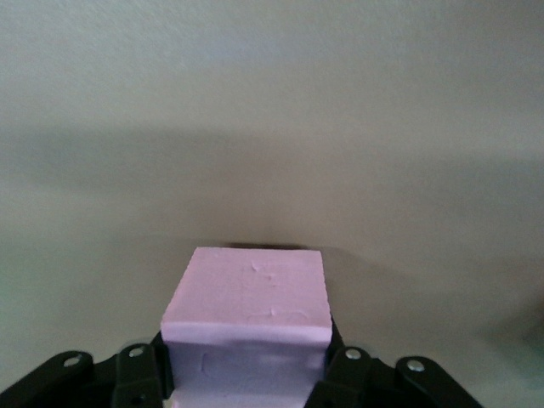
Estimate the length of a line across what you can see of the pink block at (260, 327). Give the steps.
True size ≈ 6.0 cm
Endpoints: (161, 327), (331, 327)
Size in the image = 331 - 161 = 170 px
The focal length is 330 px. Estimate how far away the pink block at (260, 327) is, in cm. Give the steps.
Depth = focal length × true size / size in the image = 330 × 6.0 / 170 = 11.6 cm
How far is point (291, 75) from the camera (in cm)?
15.2
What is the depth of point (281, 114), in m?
0.159
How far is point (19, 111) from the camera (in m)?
0.168
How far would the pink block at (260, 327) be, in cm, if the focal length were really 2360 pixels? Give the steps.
Depth = focal length × true size / size in the image = 2360 × 6.0 / 170 = 83.3 cm
